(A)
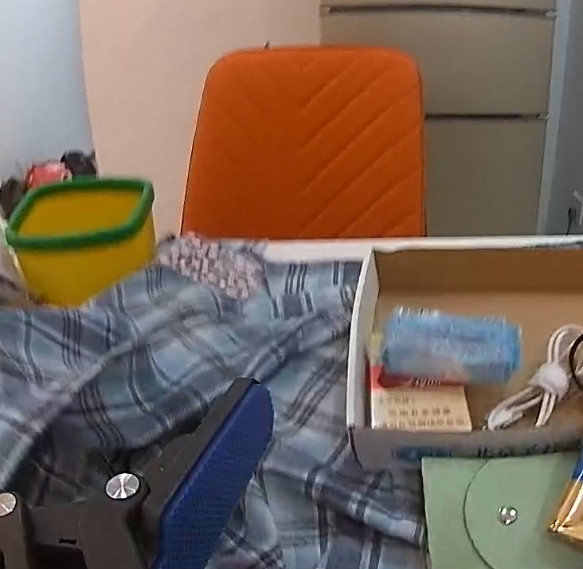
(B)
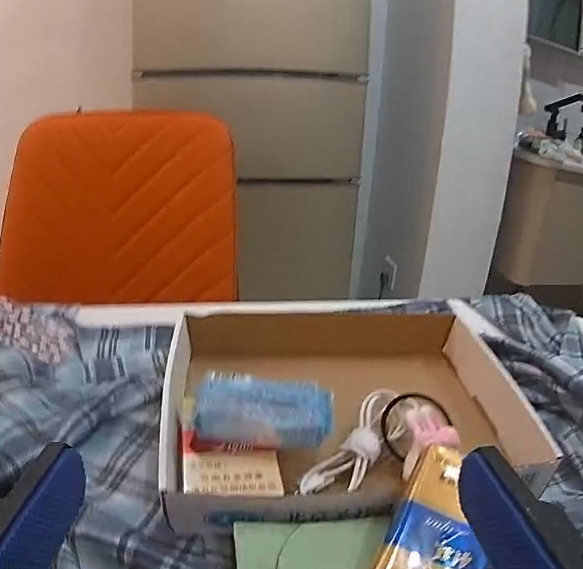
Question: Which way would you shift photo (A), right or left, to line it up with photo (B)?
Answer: Left.

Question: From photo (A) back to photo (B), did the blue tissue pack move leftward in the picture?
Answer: Yes.

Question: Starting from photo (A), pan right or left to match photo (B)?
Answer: Right.

